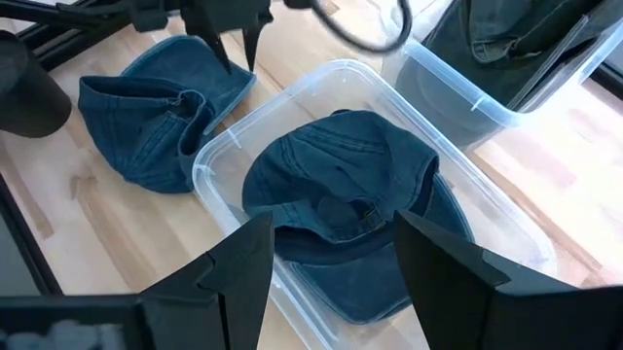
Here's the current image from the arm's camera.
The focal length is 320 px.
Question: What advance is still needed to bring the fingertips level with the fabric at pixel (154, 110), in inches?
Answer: About 13.0 inches.

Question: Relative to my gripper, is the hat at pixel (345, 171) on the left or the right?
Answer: Right.

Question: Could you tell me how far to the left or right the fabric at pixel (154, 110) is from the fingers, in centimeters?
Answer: 22.1 centimeters to the left.

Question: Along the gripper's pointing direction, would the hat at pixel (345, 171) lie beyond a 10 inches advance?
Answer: No.

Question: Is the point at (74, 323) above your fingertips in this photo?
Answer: No.

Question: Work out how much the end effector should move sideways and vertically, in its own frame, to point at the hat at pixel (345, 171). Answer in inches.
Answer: 0.8 inches to the right / 1.7 inches down.

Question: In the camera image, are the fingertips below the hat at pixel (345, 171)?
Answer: Yes.

